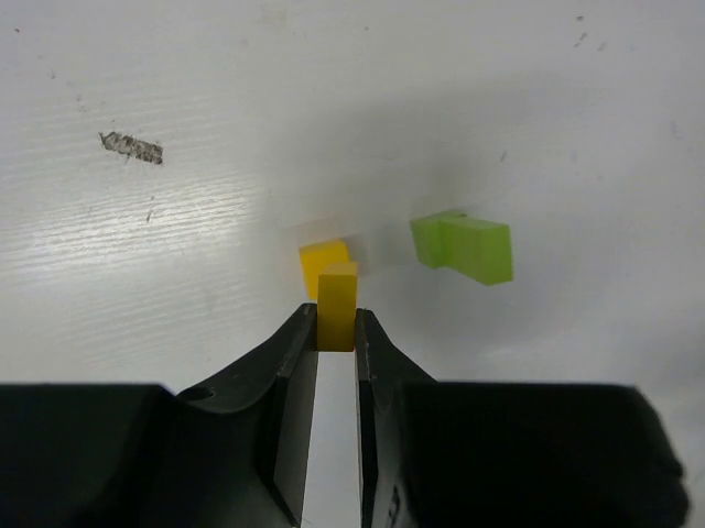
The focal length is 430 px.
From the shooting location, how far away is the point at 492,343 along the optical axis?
0.910ft

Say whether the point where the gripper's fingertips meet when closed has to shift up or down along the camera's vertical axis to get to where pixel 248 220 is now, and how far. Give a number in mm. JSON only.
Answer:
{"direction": "up", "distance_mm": 43}

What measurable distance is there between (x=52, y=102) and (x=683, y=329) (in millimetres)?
411

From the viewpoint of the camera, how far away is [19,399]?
0.034 metres

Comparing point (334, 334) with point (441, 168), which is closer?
point (334, 334)

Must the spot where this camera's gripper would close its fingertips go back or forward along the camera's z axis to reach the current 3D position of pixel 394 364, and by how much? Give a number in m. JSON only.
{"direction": "back", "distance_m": 0.057}

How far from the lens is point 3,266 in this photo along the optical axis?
222 mm

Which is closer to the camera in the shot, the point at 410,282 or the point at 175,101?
the point at 175,101

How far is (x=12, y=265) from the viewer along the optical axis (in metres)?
0.222

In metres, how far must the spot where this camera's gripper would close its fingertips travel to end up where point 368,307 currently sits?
0.111

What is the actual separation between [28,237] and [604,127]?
0.332 metres

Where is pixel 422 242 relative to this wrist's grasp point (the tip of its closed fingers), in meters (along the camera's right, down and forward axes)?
(0.045, -0.031, 0.093)

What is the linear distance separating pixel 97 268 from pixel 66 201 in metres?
0.037

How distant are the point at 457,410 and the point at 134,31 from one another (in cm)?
24.9

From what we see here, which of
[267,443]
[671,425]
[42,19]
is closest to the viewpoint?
[267,443]

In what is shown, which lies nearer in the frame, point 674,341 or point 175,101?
point 175,101

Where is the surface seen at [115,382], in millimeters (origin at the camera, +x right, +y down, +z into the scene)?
(-139, 67, 251)

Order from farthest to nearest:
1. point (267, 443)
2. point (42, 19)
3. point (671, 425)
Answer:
1. point (671, 425)
2. point (42, 19)
3. point (267, 443)

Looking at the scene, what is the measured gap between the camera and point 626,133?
266 mm

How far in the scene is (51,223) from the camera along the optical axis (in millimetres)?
222

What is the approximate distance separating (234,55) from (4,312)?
0.594 feet

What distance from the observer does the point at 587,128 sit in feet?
0.857

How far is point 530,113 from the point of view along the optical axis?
25.4 cm

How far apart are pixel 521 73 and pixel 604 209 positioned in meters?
0.101

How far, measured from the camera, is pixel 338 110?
9.26 inches

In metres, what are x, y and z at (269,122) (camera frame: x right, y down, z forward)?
(-0.044, -0.078, 0.231)

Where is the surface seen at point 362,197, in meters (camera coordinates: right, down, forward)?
(0.006, -0.040, 0.246)
